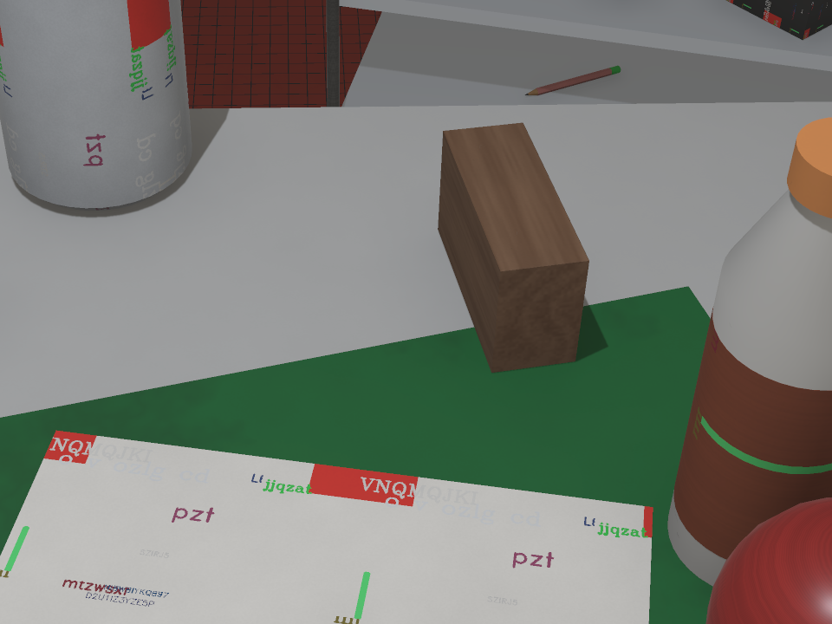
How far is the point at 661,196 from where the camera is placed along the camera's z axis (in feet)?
2.149

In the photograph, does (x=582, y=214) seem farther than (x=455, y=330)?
Yes

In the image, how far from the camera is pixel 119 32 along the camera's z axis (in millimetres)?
578

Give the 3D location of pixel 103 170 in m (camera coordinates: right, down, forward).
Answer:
(-0.126, -0.057, 0.615)

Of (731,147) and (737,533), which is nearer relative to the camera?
(737,533)

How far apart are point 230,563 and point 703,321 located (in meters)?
0.212

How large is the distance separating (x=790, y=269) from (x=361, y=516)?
0.174 metres

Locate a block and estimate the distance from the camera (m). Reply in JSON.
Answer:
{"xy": [510, 247], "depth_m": 0.545}

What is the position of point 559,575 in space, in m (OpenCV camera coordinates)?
(0.047, 0.086, 0.498)

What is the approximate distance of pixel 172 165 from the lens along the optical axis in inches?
25.04

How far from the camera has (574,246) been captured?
547mm

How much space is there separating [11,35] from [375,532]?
23.7 cm

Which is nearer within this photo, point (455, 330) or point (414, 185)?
point (455, 330)

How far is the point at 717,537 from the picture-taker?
48.4 centimetres

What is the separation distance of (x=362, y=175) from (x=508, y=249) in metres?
0.133

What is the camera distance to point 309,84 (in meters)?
1.970

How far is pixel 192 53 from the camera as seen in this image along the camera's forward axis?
2.016 meters

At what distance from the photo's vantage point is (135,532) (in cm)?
50.6
